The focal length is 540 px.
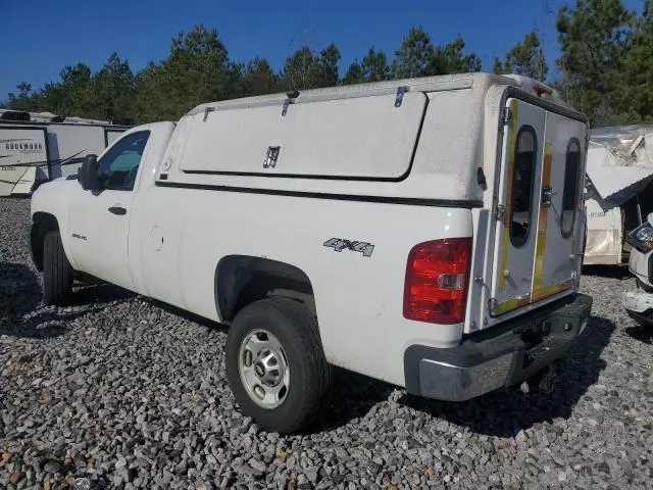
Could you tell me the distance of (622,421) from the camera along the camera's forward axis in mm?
3879

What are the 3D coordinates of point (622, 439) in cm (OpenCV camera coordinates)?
(198, 130, 363)

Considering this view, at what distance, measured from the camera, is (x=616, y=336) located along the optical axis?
18.7ft

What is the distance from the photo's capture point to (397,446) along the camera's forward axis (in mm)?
3426

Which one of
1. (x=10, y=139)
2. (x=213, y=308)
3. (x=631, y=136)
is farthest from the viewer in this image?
(x=10, y=139)

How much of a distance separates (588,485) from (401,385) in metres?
1.31

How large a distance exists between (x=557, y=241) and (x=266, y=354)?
2.10m

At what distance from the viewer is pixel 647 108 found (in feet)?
52.0

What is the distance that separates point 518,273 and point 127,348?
133 inches

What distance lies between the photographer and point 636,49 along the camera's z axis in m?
15.6

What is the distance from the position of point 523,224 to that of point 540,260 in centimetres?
35

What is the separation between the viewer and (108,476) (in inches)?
118

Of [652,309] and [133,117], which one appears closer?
[652,309]

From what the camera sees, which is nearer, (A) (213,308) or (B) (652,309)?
(A) (213,308)

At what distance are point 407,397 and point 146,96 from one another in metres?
26.9

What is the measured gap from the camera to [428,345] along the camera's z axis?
2.76 metres

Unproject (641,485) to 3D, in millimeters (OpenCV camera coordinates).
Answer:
(1817, 1387, 3133)

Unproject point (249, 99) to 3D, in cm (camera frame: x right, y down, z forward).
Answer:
(-58, -110, 410)

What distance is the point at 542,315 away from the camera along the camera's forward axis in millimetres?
3561

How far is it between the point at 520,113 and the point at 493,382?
1482mm

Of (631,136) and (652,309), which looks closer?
(652,309)

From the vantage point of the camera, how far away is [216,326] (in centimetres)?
537

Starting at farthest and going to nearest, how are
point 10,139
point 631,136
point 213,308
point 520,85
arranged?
point 10,139 > point 631,136 > point 213,308 > point 520,85
